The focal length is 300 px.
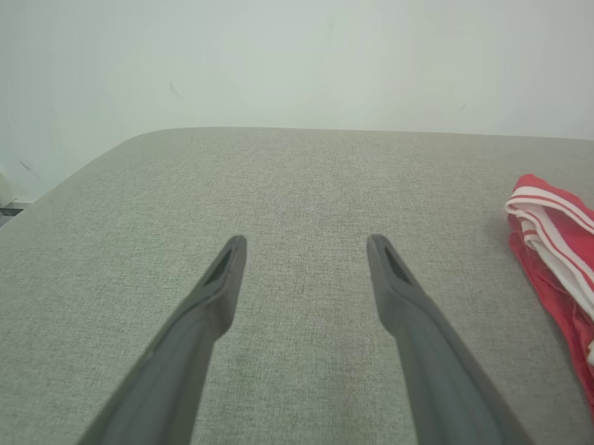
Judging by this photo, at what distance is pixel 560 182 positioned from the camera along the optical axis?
11.90 inches

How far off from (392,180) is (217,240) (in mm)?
182

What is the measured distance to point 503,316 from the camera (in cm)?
18.4

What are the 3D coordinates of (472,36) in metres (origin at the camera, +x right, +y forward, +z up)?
(0.315, 0.533, 0.336)

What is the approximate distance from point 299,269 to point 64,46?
741 mm

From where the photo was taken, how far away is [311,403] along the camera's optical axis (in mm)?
157

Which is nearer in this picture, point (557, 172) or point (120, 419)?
point (120, 419)

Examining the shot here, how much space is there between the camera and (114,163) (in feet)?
1.295

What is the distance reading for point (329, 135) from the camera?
0.427 m

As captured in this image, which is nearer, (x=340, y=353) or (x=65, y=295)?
(x=340, y=353)

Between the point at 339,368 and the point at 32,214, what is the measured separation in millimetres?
346

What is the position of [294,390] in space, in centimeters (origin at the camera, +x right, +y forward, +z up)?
(-0.1, 16.3, -9.4)

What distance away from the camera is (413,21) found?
53.4cm

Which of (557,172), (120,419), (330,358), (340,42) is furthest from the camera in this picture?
(340,42)

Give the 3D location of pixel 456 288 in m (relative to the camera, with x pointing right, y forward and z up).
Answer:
(0.110, 0.201, -0.046)

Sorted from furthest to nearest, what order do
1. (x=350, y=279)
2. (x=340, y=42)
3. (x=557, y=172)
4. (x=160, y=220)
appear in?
(x=340, y=42), (x=557, y=172), (x=160, y=220), (x=350, y=279)

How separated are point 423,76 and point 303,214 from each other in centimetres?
47.8

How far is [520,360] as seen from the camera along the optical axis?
164 millimetres

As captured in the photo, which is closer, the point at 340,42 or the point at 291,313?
the point at 291,313

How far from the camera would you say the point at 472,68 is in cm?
56.0

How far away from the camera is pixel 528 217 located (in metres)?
0.206

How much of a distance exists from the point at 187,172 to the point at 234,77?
1.176ft

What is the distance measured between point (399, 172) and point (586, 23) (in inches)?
20.73
